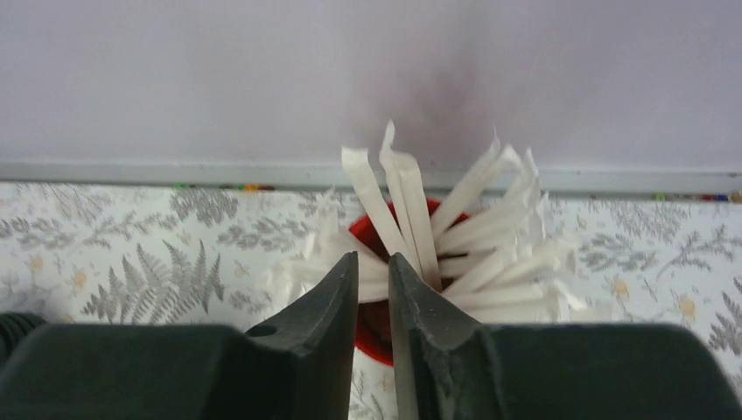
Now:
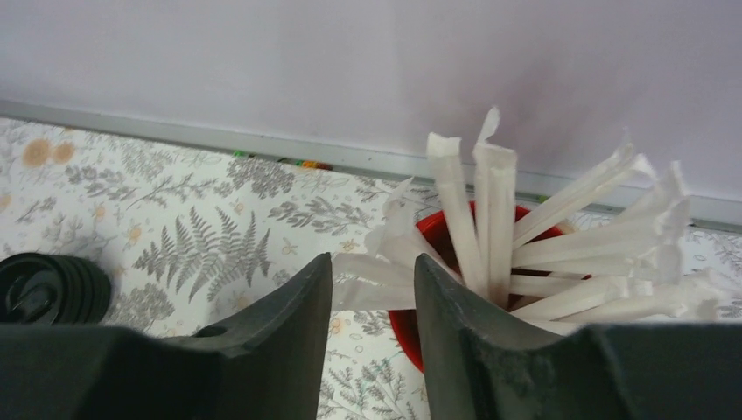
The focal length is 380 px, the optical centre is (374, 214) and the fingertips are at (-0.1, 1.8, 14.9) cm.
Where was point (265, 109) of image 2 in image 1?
[200, 141]
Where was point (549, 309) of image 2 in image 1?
[469, 283]
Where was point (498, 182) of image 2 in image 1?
[407, 182]
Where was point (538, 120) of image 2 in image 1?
[448, 123]
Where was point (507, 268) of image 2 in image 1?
[433, 255]
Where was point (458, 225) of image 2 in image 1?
[381, 224]
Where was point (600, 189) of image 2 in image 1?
[484, 178]
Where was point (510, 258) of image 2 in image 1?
[434, 246]
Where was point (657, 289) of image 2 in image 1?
[534, 249]
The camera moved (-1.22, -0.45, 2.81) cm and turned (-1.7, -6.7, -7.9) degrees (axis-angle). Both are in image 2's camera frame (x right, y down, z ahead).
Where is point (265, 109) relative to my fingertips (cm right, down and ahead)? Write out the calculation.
Same point in image 1: (200, 141)
Lens distortion: small
Corrected for the turn = (200, 141) rotated by (1.7, 6.7, 7.9) degrees = (262, 113)
Shift in y = 113 - 109 = 4 px, too small to triangulate
Depth by eye ~ 36.3 cm
Right of the camera = (x - centre x) * depth / focal length = (265 - 374) * 36.3 / 380 = -10.4 cm
Down from the camera = (y - centre y) * depth / focal length = (109 - 214) * 36.3 / 380 = -10.0 cm
Offset = (right, down, depth) - fingertips = (-10.4, -10.0, 36.3) - (-0.1, 1.8, 14.9) = (-10.3, -11.8, 21.4) cm
Would closing now pinch that exact spot? no
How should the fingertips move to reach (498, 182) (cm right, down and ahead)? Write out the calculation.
Same point in image 1: (407, 182)
Lens distortion: small
Corrected for the turn = (407, 182) rotated by (1.7, 6.7, 7.9) degrees = (457, 178)
Shift in x = 457 - 498 = -41 px
Pixels from centre = 457 - 374 = 83 px
Depth = (focal length * move right - pixels from centre * move ahead) / shift = (380 * (-1.22) - 83 * 2.81) / (-41) = (-463.6 - 233.23) / (-41) = -696.83 / (-41) = 17.0 cm
Right of the camera = (x - centre x) * depth / focal length = (498 - 374) * 17.0 / 380 = 5.5 cm
Down from the camera = (y - centre y) * depth / focal length = (182 - 214) * 17.0 / 380 = -1.4 cm
Offset = (right, down, depth) - fingertips = (5.5, -1.4, 17.0) - (-0.1, 1.8, 14.9) = (5.6, -3.2, 2.1) cm
Would closing now pinch that exact spot? no
